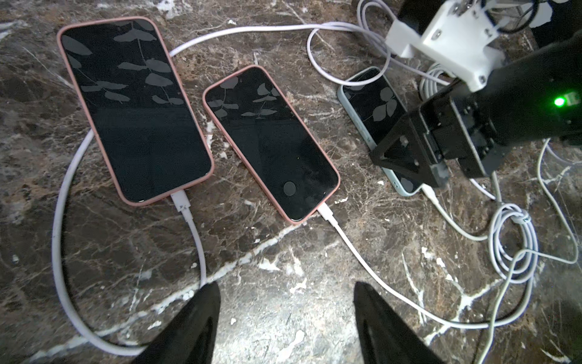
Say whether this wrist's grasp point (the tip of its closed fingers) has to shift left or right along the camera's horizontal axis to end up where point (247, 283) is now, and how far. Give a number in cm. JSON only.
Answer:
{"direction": "left", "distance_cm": 3.4}

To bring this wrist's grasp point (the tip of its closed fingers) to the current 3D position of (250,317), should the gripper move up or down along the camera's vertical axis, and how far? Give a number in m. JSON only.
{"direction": "down", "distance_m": 0.061}

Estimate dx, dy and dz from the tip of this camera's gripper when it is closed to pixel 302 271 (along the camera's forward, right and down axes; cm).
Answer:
(9.7, 1.6, 3.4)

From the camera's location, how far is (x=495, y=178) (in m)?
0.289

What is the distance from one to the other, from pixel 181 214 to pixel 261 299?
0.097 meters

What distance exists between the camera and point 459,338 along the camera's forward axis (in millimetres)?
226

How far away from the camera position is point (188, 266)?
167 millimetres

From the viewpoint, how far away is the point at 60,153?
15.8 centimetres

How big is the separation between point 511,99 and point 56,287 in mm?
328

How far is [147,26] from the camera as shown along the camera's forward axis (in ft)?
0.625

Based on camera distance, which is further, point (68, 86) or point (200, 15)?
point (200, 15)

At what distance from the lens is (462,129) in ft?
0.501

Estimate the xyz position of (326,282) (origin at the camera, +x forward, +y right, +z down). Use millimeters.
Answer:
(197, 39, 96)

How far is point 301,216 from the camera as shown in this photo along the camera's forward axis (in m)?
0.194

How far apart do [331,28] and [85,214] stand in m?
0.317

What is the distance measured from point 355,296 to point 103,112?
21.9 centimetres

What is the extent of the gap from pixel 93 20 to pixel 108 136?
11.1 centimetres

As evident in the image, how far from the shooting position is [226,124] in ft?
0.635

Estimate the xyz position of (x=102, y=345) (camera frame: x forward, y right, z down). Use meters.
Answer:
(0.141, -0.127, 0.109)

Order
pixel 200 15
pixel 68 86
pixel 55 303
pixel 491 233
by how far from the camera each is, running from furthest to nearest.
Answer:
pixel 491 233 → pixel 200 15 → pixel 68 86 → pixel 55 303

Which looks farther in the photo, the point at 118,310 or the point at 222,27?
the point at 222,27

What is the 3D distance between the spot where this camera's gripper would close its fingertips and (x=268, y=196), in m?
0.105

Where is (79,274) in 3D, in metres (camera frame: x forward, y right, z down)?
(0.147, -0.149, 0.066)

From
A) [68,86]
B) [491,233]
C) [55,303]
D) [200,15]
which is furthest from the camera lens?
[491,233]

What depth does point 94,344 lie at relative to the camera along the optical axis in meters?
0.141

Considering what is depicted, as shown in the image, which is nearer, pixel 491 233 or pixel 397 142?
pixel 397 142

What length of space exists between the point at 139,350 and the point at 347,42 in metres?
0.363
